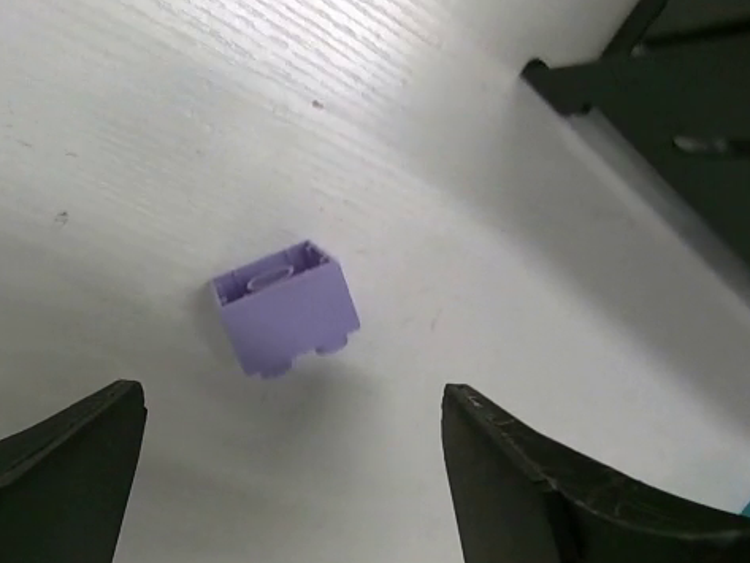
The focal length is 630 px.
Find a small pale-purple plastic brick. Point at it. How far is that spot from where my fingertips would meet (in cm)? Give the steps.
Where the fingertips would meet: pixel (289, 396), depth ≈ 14.9 cm
Small pale-purple plastic brick: pixel (286, 308), depth ≈ 15.2 cm
Ahead = object depth - fingertip depth = 15.2 - 14.9 = 0.3 cm
Right of the fingertips ≈ -0.1 cm
Down from the fingertips ≈ -2.1 cm
Total distance = √(ahead² + right² + down²) = √(0.3² + (-0.1)² + (-2.1)²) = 2.1 cm
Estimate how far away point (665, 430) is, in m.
0.232
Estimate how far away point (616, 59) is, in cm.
14.3
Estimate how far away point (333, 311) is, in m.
0.155
